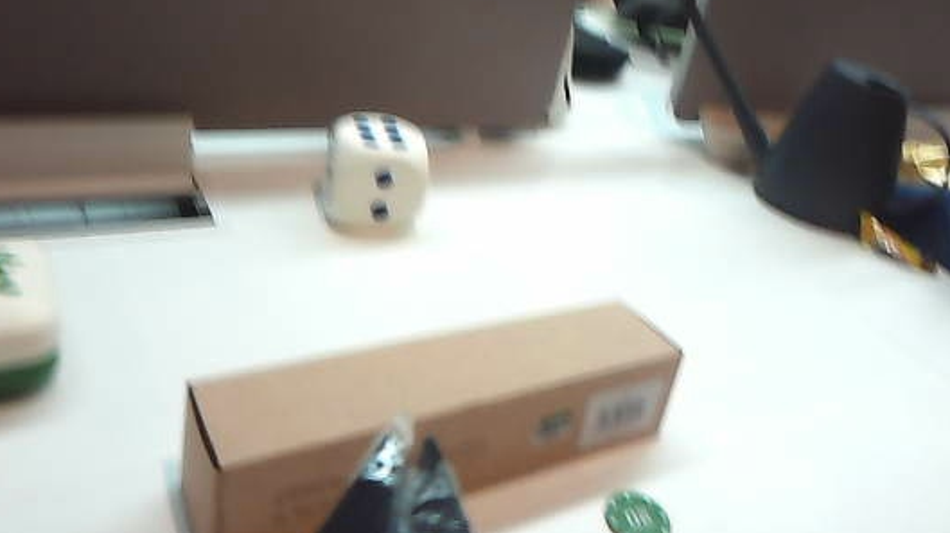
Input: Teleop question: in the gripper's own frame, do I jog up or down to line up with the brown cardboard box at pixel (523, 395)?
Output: down
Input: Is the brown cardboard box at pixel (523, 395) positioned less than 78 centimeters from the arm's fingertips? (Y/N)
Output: Y
